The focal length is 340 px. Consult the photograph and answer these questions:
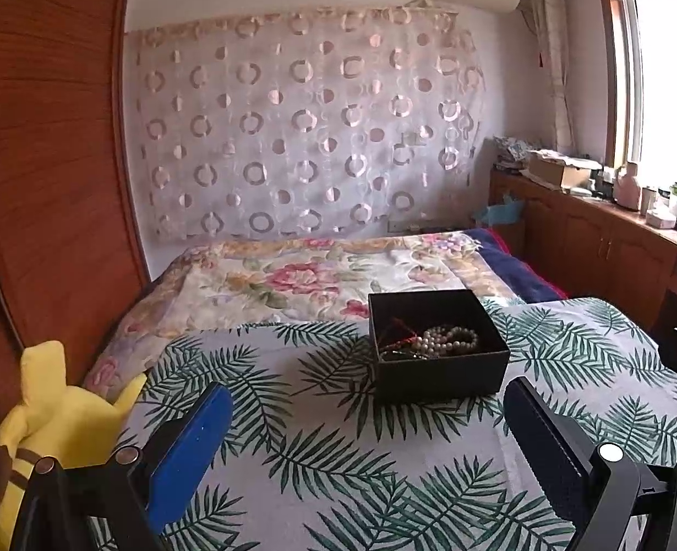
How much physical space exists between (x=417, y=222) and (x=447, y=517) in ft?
7.120

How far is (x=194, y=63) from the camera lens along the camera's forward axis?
1.677 m

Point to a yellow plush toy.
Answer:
[50,425]

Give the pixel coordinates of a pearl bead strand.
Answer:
(449, 340)

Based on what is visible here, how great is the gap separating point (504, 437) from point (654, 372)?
0.816 feet

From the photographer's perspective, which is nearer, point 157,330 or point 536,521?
point 536,521

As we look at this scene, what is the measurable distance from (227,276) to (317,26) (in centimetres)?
161.5

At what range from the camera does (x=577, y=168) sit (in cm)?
143.8

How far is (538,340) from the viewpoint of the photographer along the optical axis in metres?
0.374

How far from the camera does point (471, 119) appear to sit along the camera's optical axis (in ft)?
6.482

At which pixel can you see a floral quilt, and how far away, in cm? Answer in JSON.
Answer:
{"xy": [315, 276], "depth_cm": 123.8}

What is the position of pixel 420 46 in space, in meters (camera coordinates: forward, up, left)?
(1.760, 1.475, -0.483)

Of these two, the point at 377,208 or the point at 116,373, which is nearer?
the point at 116,373

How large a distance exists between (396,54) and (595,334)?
6.704 feet

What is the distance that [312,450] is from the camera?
0.266m

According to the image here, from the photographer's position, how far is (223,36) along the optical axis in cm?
163.0

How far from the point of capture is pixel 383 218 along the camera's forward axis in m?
2.230

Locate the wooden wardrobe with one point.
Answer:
(39, 161)

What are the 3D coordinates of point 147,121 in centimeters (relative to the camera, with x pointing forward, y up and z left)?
(177.7, 99.2, 125.2)

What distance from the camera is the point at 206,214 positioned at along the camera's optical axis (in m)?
2.090

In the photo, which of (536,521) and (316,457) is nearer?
(536,521)
